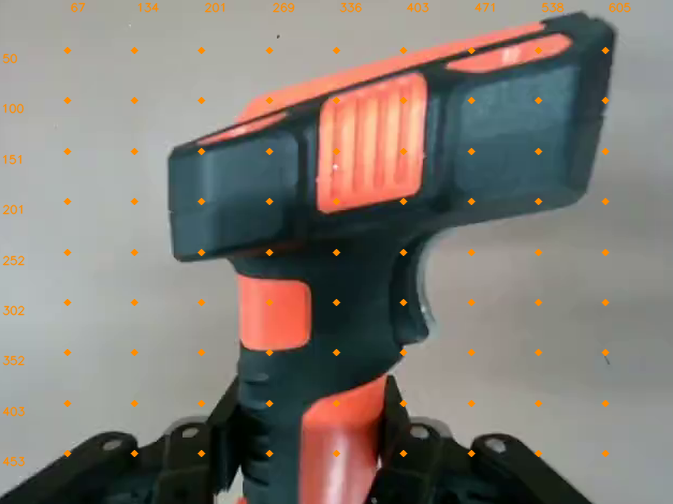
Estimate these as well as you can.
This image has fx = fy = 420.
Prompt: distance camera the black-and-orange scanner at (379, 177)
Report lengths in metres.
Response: 0.086 m.

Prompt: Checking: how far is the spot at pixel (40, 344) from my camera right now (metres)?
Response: 0.567 m.

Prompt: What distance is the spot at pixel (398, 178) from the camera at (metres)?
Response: 0.085 m.

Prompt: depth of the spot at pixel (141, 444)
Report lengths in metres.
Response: 0.551 m.

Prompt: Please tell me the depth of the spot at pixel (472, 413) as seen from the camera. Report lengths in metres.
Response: 0.431 m.

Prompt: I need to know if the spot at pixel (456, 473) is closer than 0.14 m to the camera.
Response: Yes.

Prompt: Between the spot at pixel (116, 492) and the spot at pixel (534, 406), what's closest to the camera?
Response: The spot at pixel (116, 492).

